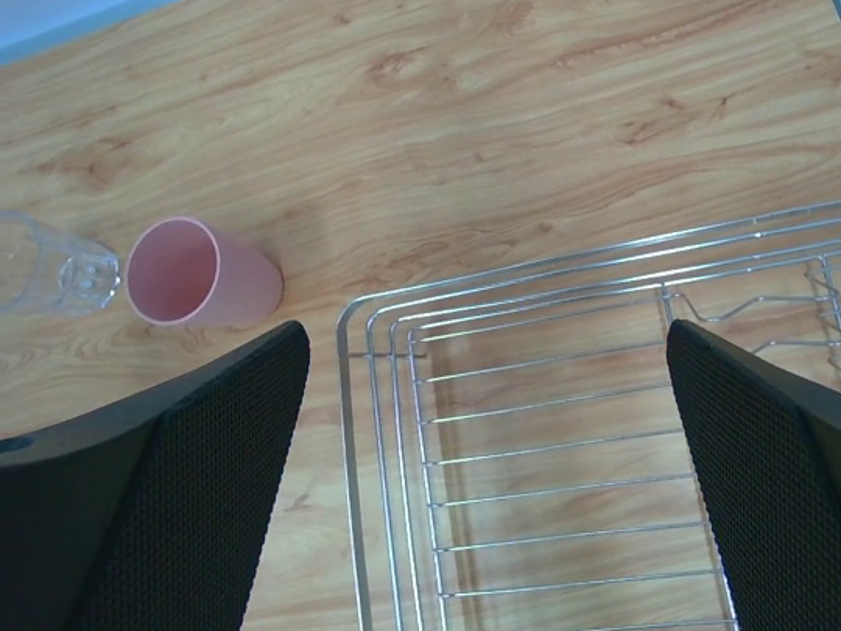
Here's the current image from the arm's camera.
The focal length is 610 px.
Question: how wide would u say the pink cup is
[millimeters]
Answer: 75

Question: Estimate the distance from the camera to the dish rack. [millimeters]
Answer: 443

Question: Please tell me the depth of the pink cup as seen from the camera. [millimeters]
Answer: 484

